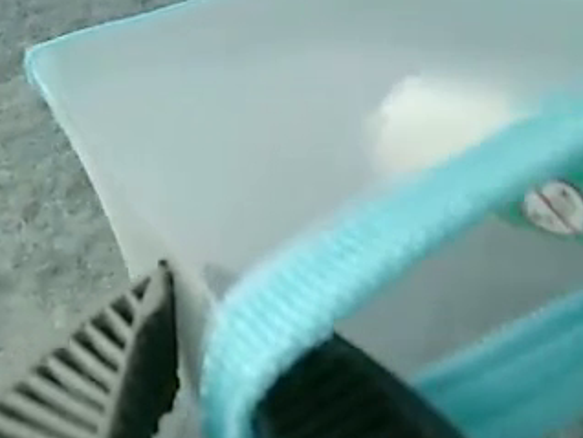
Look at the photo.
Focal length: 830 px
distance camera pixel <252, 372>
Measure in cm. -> 10.3 centimetres
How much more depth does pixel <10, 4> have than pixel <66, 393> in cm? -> 22.8 centimetres
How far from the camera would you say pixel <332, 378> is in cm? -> 10.5 centimetres
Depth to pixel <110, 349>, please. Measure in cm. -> 10.7 centimetres
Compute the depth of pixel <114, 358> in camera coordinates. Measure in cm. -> 10.6 centimetres
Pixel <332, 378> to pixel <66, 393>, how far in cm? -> 3.2 centimetres
